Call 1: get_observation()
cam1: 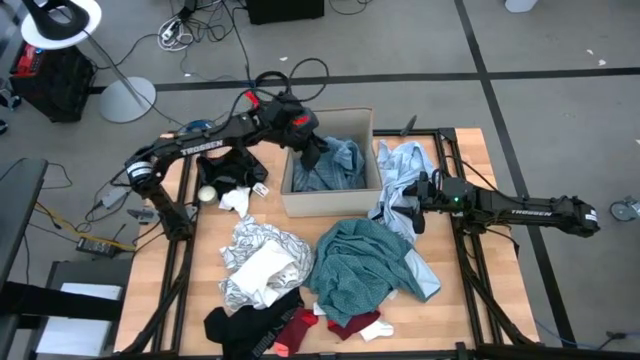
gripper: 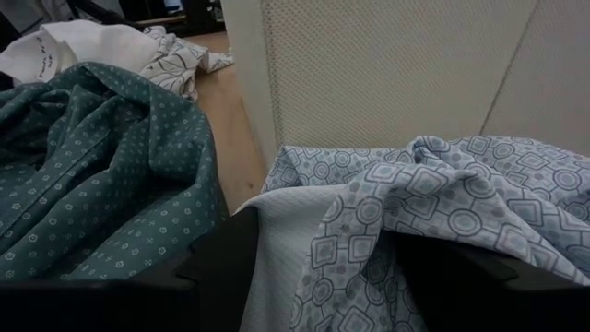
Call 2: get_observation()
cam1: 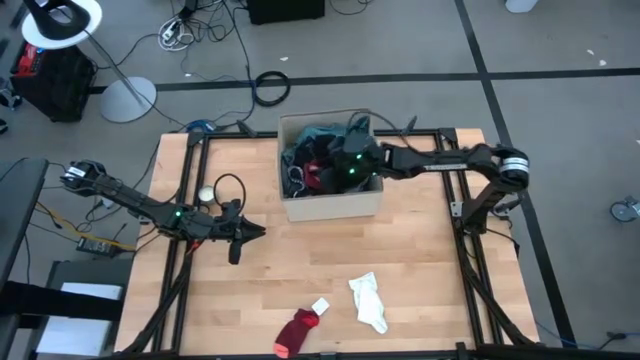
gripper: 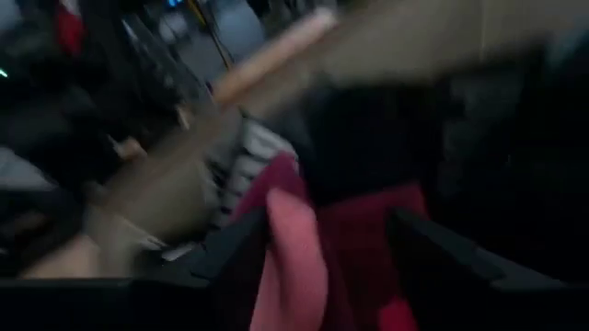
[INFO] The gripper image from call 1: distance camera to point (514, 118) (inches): 8.4
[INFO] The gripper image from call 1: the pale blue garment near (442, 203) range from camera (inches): 2.9
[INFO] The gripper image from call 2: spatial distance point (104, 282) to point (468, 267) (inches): 2.6
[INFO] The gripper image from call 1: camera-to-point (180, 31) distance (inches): 24.2
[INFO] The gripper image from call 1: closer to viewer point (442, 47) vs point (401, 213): point (401, 213)
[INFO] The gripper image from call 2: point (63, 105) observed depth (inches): 10.0
